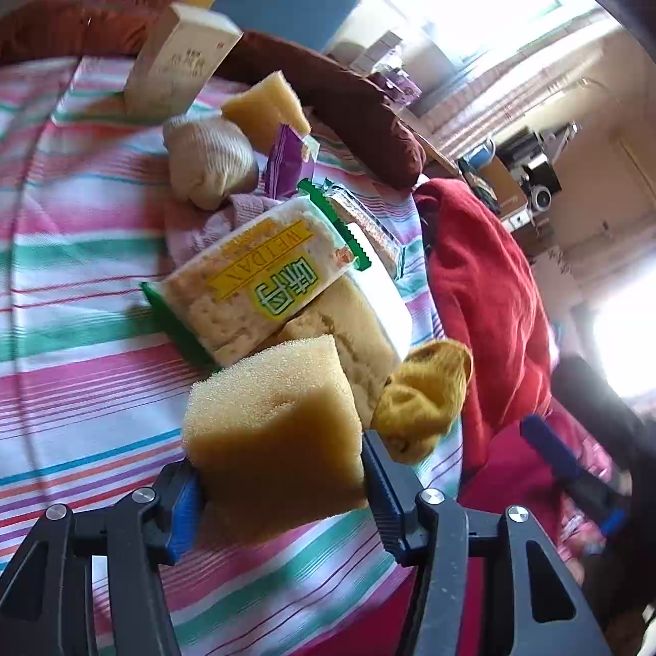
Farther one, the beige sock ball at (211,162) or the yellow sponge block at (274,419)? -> beige sock ball
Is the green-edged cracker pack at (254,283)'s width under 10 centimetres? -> Yes
